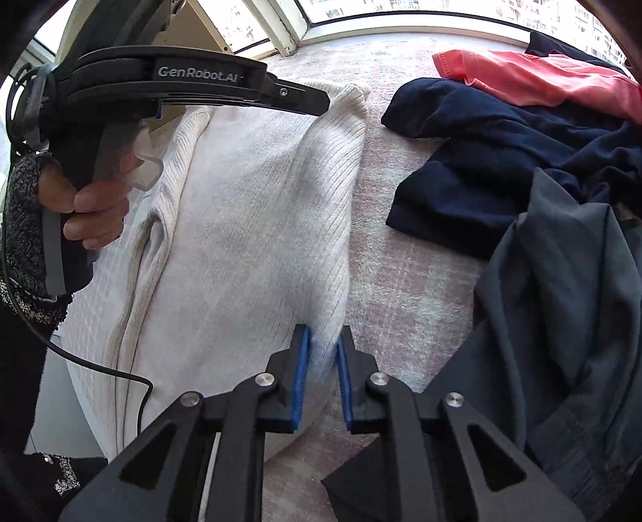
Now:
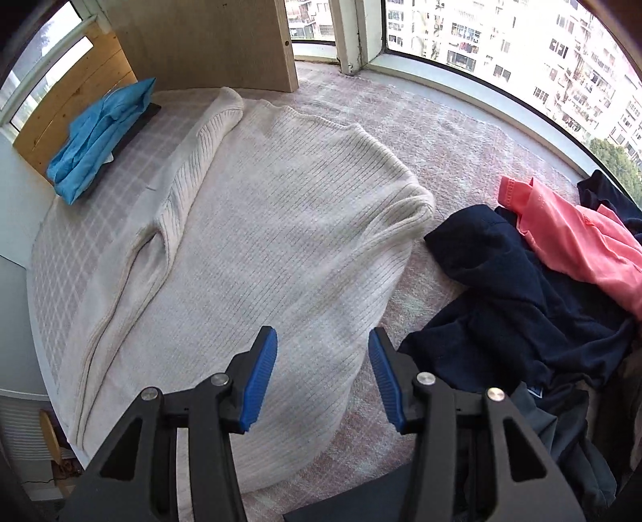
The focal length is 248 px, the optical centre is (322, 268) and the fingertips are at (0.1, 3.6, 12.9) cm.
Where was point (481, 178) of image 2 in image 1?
[423, 72]
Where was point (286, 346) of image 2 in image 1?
[274, 246]
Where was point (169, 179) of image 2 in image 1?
[159, 179]
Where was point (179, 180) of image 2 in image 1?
[166, 175]
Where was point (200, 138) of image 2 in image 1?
[178, 141]
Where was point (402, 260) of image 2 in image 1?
[355, 132]
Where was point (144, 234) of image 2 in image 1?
[146, 227]
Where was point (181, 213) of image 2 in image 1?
[173, 196]
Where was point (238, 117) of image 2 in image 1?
[206, 118]
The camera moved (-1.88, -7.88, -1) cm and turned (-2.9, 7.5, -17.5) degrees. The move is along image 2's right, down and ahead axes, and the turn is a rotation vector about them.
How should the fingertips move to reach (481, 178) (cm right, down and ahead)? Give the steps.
In image 1: (423, 72)
Lens distortion: too large to triangulate
Depth by eye ≈ 18.3 cm
Right of the camera ≈ 14.7 cm
Down from the camera ≈ -8.3 cm
From the fingertips = (right, down, depth) − fingertips = (14.7, -8.3, 18.3) − (0.1, 3.6, 12.9) = (14.6, -11.9, 5.4) cm
Would the fingertips close on that exact spot? no
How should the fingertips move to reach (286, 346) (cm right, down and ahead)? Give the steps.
In image 1: (274, 246)
Lens distortion: small
With the camera's turn undone = (274, 246) rotated by (2.9, -7.5, 17.5) degrees = (251, 213)
Disparity in y = 213 − 346 = -133 px
Pixels from centre = 213 − 268 = -55 px
Depth = (focal length × move down − pixels from centre × move ahead) / disparity = (248 × (-7.88) − (-55) × (-1)) / (-133) = (-1954.24 − 55) / (-133) = -2009.24 / (-133) = 15.1 cm
Right of the camera ≈ -2.3 cm
Down from the camera ≈ 4.9 cm
From the fingertips = (right, down, depth) − fingertips = (-2.3, 4.9, 15.1) − (0.1, 3.6, 12.9) = (-2.4, 1.3, 2.2) cm
Would the fingertips close on that exact spot? no
